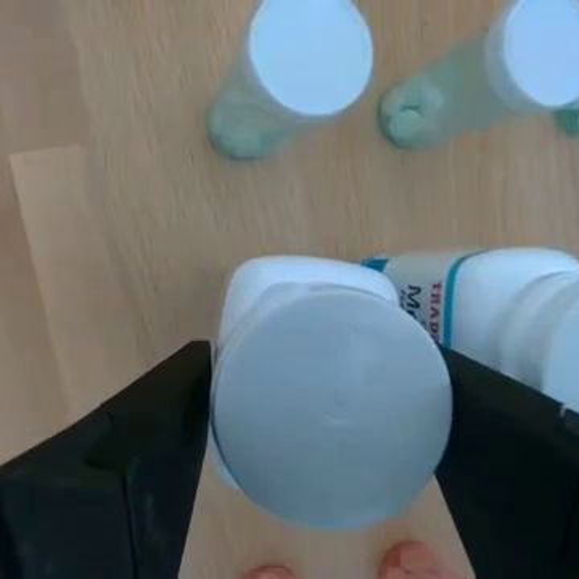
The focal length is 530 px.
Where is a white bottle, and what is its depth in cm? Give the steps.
Location: (330, 422)
Opposite edges: (211, 386), (450, 399)
Span in pixels = √((450 − 211)² + (399 − 386)²) = 239 px
True span ≈ 3.9 cm
Depth = focal length × true span ÷ span in pixels = 530 × 3.9 ÷ 239 = 8.6 cm
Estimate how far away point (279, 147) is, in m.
0.159
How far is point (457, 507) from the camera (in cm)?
8.7
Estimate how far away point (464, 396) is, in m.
0.084
